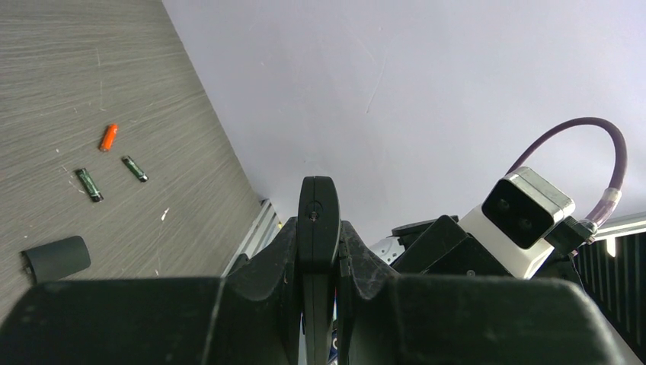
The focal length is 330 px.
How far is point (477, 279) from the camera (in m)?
0.04
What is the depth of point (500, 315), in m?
0.03
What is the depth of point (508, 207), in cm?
22.5
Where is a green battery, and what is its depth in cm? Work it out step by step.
Pixel: (81, 172)
Opposite edges: (79, 169), (99, 201)
Size in pixels = √((99 - 79)² + (201 - 169)²) = 38 px
Physical size ≈ 4.3 cm
Distance from the camera = focal length · physical size / size in pixels = 330 · 4.3 / 38 = 37.3 cm
